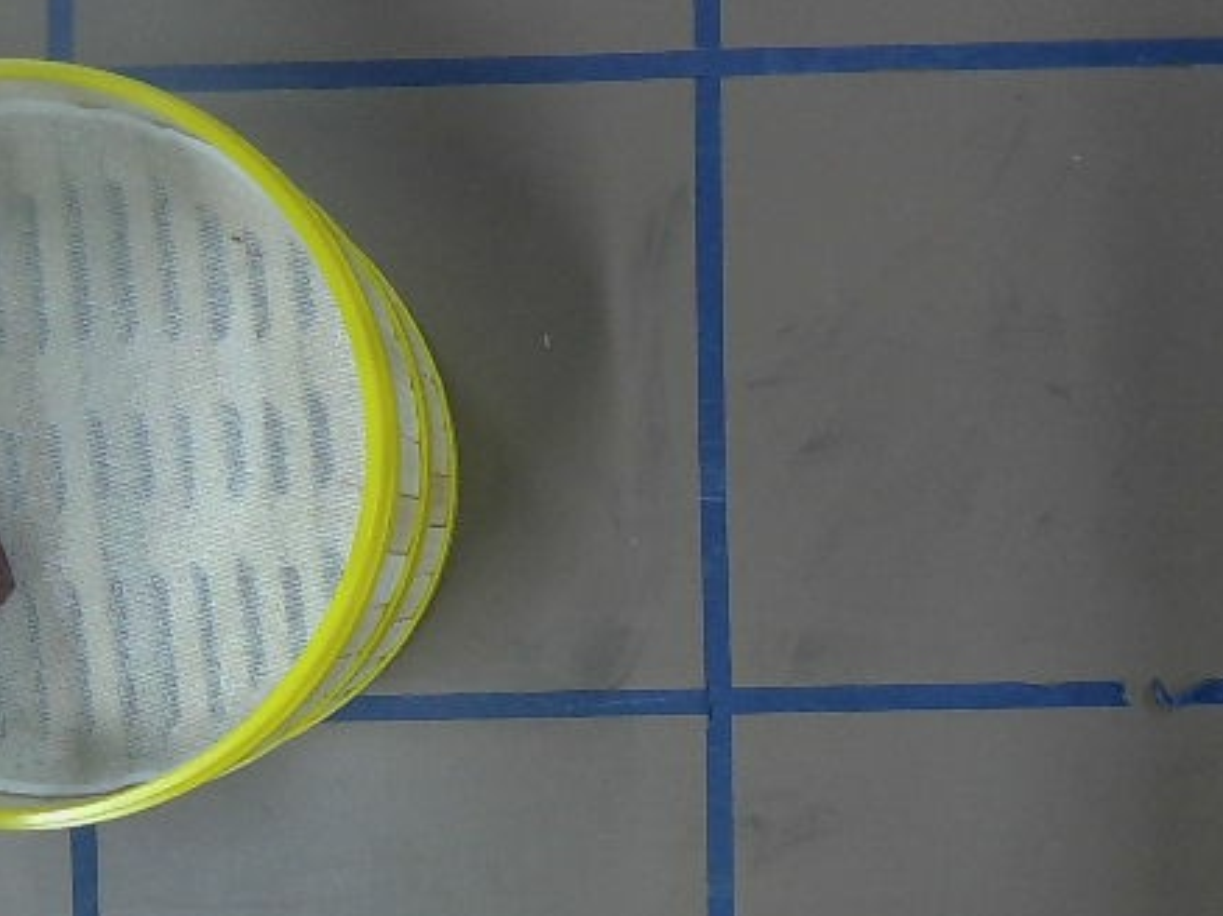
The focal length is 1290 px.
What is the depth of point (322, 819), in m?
0.492
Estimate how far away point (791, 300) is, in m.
0.482
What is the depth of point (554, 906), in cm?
49.3
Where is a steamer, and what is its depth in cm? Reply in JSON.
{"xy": [386, 353], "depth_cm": 37.0}
